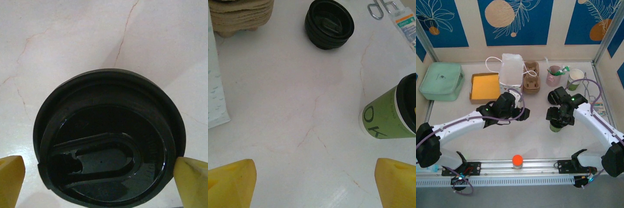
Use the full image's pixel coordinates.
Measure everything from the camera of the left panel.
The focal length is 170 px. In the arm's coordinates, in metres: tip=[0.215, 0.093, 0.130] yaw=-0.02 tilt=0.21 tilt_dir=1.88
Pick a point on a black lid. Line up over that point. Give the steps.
Black lid: at (109, 143)
Going straight down, the gripper lands at: (99, 164)
Gap right in the picture ~ 0.005 m
Gap up in the picture ~ 0.017 m
Picture right, in the arm's axes = (cos(yaw), sin(yaw)) = (cos(-0.02), sin(-0.02)) = (1.000, -0.020)
Picture up, in the arm's axes = (-sin(yaw), cos(yaw)) = (0.020, 1.000)
Move = gap right * picture right + gap up * picture up = 0.005 * (1.000, -0.020) + 0.017 * (0.020, 1.000) = (0.005, 0.017) m
Target = tip + move = (0.215, 0.093) + (0.005, 0.017) = (0.220, 0.110) m
Distance to move = sqrt(0.005**2 + 0.017**2) = 0.018 m
Lined up to begin with (within 0.02 m)? 0.018 < 0.02, so yes
